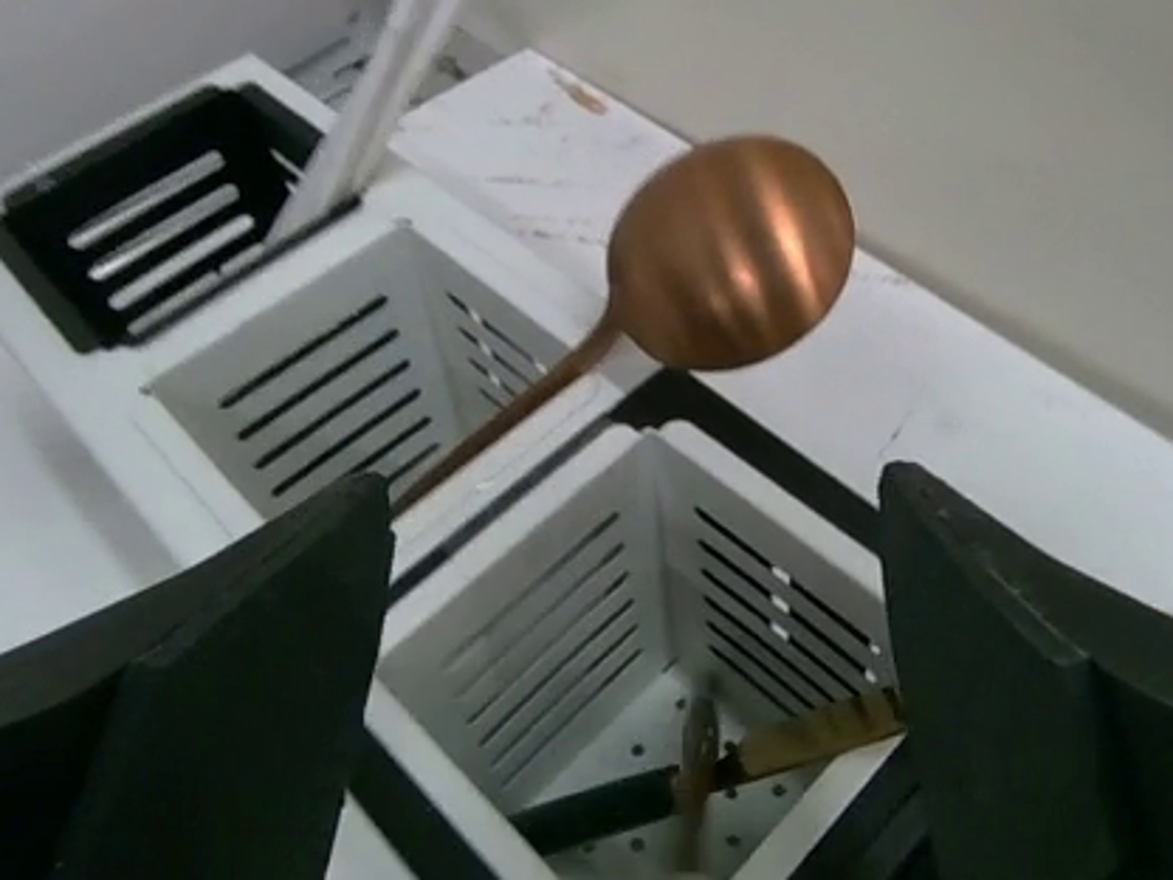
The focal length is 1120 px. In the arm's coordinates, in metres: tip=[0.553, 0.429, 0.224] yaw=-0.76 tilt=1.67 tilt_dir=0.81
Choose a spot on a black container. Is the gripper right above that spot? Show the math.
Black container: pixel (150, 221)
Spot straight below the gripper: (667, 799)
Error right in the image ≈ -0.155 m
Error up in the image ≈ 0.174 m
Image right, in the arm's axes = (cos(yaw), sin(yaw)) = (cos(-0.76), sin(-0.76)) = (0.725, -0.689)
Image up, in the arm's axes = (-sin(yaw), cos(yaw)) = (0.689, 0.725)
Move = error right × image right + error up × image up = -0.155 × (0.725, -0.689) + 0.174 × (0.689, 0.725) = (0.008, 0.233) m
Goal = tip + move = (0.553, 0.429) + (0.008, 0.233) = (0.561, 0.662) m
Length of the move = √(0.008² + 0.233²) = 0.233 m
Lined up (within 0.02 m)? 0.233 ≥ 0.02, so no
